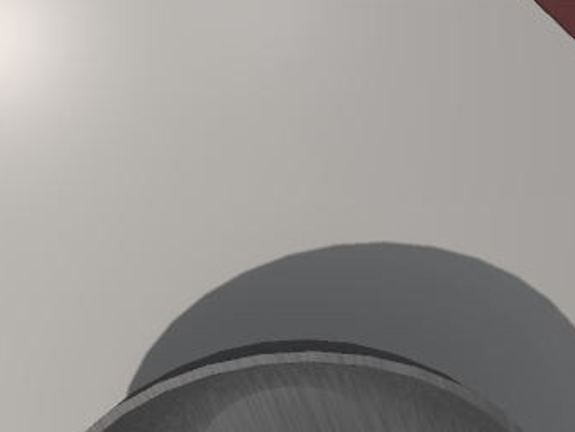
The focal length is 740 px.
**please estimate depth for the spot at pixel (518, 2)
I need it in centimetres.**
19 cm

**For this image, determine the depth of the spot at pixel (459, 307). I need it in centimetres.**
23 cm

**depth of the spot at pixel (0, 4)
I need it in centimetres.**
19 cm

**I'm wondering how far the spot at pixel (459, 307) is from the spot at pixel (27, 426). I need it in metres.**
0.15 m

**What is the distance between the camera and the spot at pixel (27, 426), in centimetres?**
25 cm

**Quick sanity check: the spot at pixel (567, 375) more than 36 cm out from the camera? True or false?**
False

